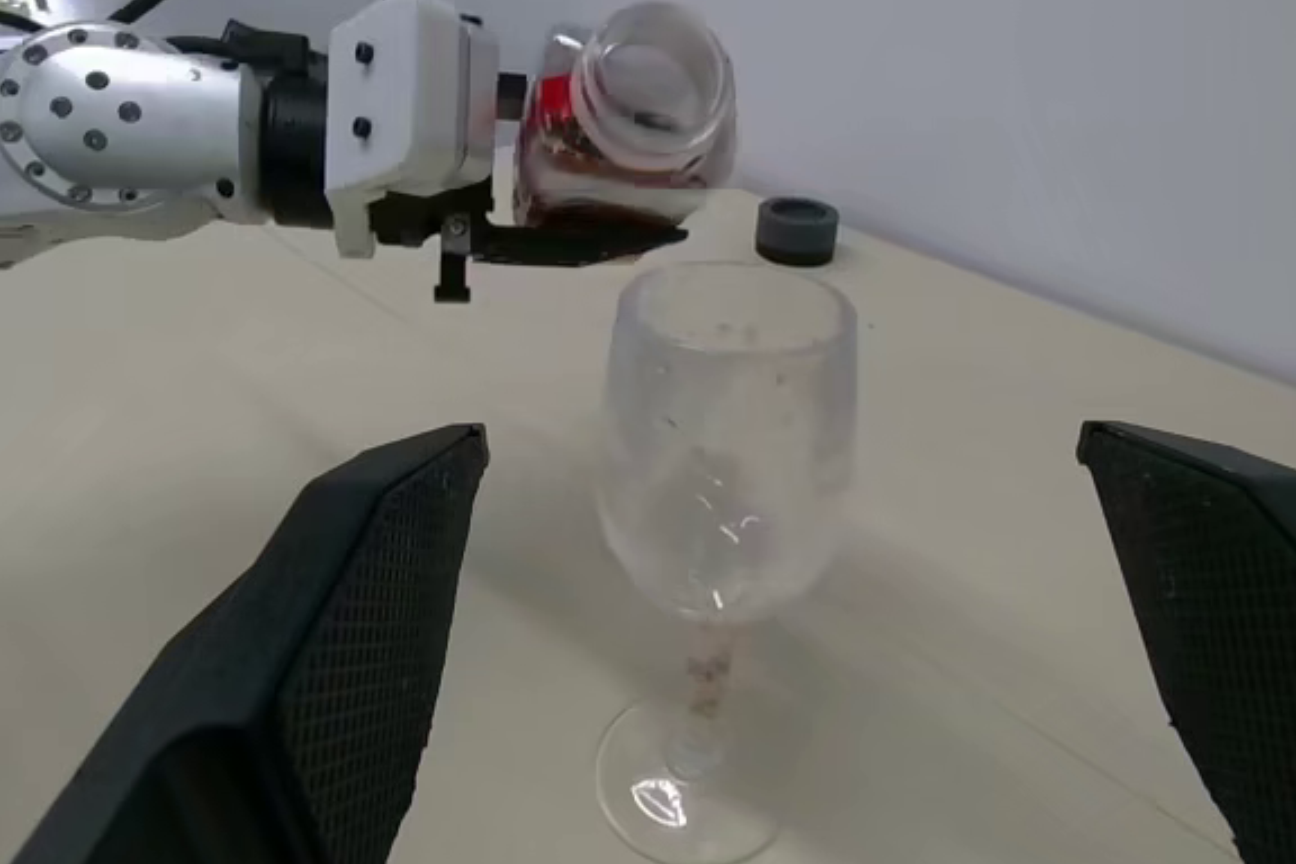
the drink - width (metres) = 0.059
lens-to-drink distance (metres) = 0.249
